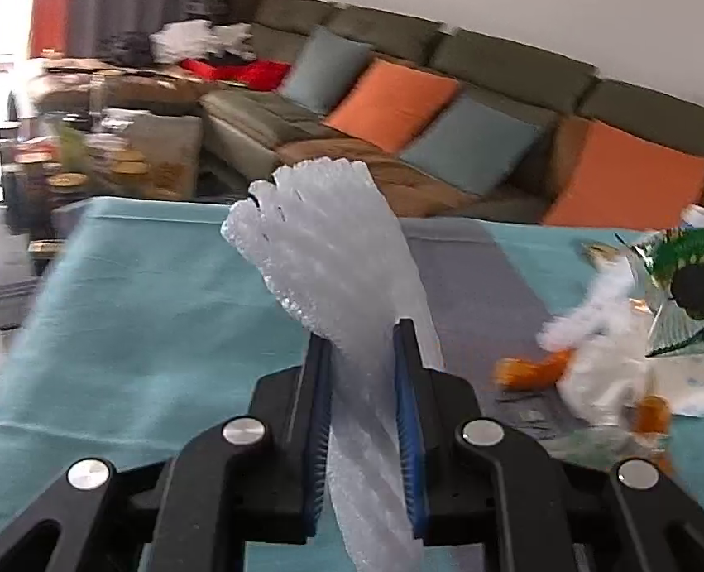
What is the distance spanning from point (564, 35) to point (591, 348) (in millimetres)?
1950

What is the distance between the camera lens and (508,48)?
1844mm

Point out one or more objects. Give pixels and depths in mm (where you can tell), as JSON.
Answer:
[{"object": "white foam fruit net", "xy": [345, 300]}, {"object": "table", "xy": [156, 334], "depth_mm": 299}]

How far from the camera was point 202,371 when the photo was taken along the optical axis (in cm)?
28.2

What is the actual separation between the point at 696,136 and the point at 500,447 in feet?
5.740

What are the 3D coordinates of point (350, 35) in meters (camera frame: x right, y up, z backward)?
(-0.011, 1.249, -2.332)

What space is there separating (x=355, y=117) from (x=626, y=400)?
6.264ft

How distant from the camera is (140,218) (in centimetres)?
40.6

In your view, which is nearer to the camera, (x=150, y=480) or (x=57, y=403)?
(x=150, y=480)

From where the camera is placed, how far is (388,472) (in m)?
0.118

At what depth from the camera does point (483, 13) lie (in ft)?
6.675

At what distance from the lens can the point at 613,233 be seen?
0.585 meters

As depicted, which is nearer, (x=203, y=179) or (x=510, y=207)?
(x=203, y=179)

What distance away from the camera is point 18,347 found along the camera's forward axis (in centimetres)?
25.6

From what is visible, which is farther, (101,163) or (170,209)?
(101,163)

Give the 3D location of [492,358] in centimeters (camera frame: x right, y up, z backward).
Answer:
(9.7, -5.2, -34.5)

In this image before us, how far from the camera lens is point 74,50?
2.919 meters

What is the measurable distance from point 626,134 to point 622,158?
90 millimetres
